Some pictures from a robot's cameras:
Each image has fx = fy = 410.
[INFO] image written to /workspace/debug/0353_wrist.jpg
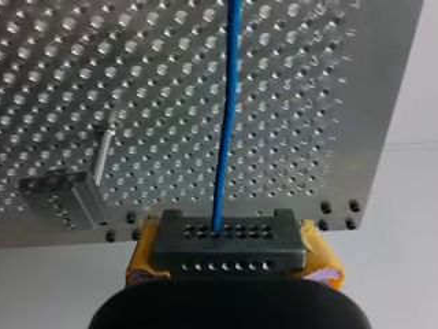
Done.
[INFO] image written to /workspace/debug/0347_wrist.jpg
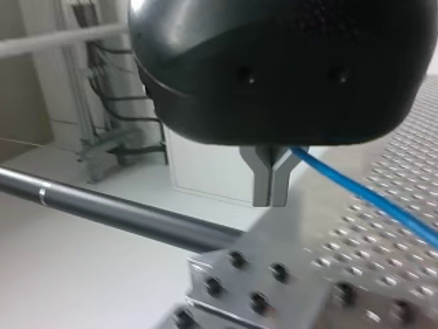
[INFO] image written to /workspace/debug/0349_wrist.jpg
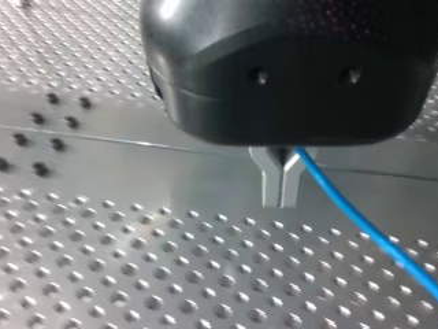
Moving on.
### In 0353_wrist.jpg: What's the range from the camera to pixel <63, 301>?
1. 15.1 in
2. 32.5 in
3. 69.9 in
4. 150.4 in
2

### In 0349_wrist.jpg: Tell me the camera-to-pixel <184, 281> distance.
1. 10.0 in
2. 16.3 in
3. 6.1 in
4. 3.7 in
1

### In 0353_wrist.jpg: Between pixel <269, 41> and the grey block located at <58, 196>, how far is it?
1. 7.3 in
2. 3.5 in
1

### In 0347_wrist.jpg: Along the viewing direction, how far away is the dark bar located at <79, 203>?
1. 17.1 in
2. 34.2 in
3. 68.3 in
1

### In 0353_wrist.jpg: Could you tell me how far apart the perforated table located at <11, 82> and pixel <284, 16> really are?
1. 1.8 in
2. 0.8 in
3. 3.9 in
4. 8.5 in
4

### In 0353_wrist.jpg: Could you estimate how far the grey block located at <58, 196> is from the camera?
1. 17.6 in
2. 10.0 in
2

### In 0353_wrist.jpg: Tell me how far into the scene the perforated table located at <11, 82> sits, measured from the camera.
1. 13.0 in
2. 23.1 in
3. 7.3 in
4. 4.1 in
1

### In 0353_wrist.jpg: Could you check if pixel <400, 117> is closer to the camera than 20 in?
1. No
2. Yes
1

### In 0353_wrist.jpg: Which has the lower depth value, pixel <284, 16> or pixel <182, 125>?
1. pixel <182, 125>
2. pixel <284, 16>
2

